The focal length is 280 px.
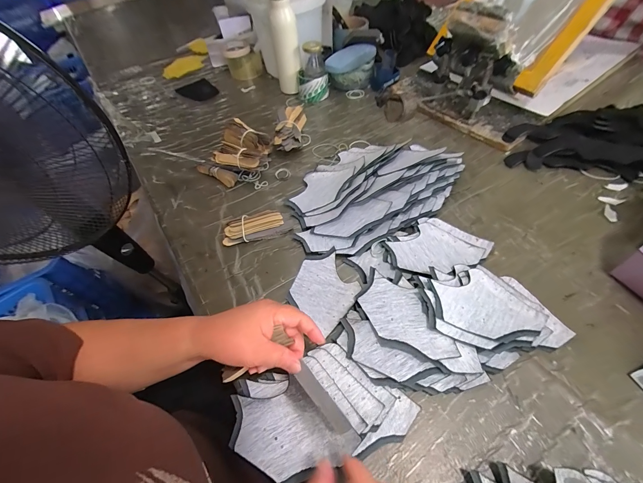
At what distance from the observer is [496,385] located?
332 millimetres

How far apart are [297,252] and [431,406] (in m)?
0.280

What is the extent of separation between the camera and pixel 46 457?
0.570 feet

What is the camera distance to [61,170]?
441 millimetres

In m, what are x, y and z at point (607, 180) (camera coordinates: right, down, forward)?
(0.510, -0.109, 0.500)

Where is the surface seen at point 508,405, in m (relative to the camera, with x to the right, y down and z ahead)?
(0.213, 0.187, 0.320)

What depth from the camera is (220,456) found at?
1.103 feet

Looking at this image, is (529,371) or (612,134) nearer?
(529,371)

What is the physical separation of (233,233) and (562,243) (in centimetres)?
52.7

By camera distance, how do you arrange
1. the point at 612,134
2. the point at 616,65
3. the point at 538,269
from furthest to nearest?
the point at 616,65
the point at 612,134
the point at 538,269

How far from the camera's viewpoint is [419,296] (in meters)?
0.379

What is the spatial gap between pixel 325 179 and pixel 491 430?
446mm

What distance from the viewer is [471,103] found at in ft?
1.949

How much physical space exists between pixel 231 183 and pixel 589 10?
2.404ft

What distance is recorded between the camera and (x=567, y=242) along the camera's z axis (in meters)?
0.437

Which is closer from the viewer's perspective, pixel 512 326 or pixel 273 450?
pixel 273 450

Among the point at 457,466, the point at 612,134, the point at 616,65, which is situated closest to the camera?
the point at 457,466

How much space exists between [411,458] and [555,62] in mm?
697

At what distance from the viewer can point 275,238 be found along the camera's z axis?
48.9cm

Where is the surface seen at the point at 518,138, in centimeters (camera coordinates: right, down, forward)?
(40.7, -21.4, 58.0)

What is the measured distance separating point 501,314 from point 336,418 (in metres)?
0.243

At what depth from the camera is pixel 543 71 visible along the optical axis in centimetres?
53.3

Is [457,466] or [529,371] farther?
[529,371]
